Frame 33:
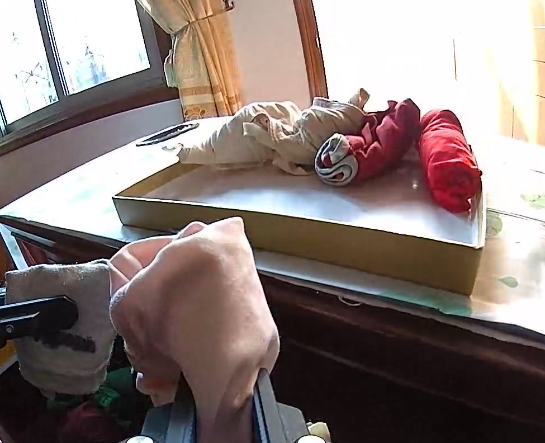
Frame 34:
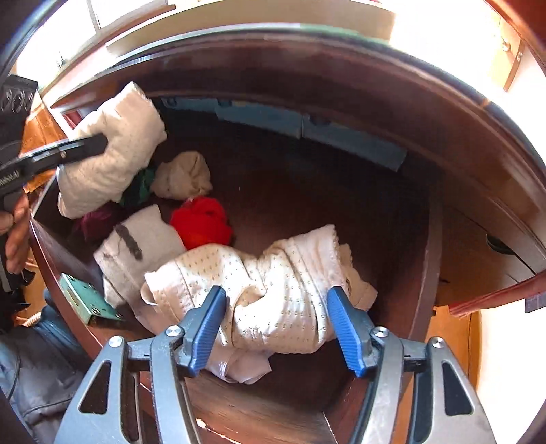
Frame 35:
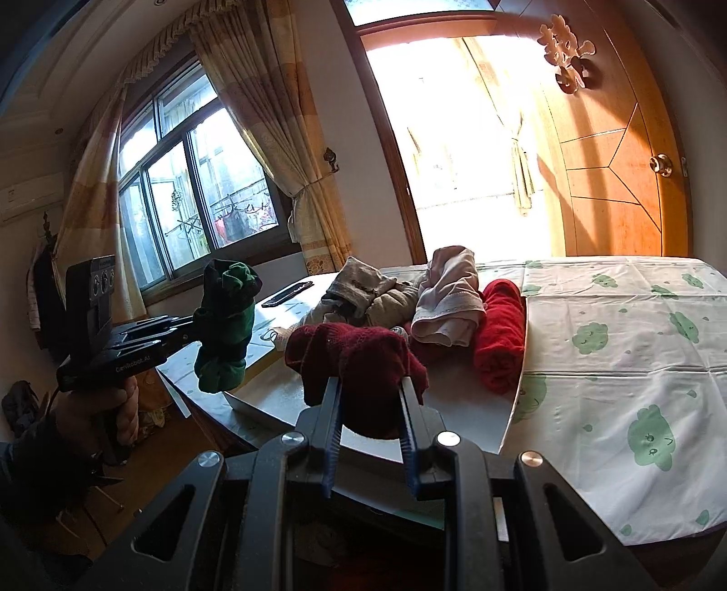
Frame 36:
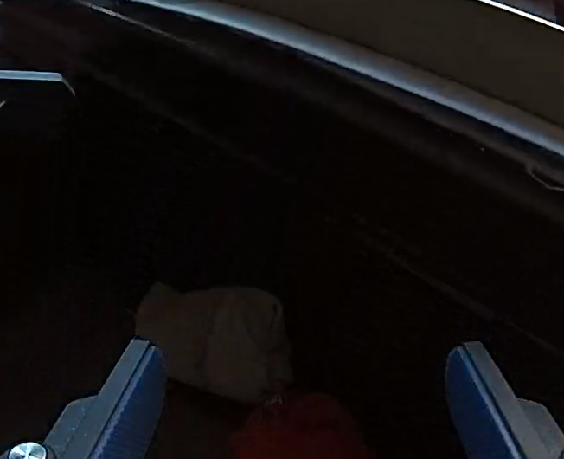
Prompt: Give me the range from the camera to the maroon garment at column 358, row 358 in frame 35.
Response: about 4.4 inches

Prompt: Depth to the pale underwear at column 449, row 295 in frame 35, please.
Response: about 10.4 inches

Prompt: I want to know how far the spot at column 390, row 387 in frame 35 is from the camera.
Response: about 4.2 inches

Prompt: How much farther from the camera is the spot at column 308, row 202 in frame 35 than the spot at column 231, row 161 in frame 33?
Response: 30.5 inches

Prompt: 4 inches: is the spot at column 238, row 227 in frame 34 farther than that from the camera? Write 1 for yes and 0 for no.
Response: 1

